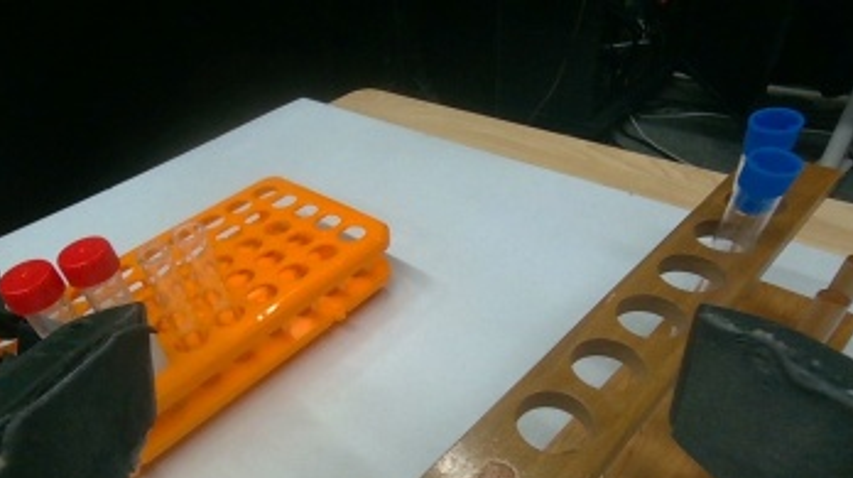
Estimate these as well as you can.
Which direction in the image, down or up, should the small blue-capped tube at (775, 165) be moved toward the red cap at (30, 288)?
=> down
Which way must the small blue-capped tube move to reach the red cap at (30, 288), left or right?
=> left
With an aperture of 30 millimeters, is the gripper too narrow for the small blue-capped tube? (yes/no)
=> no
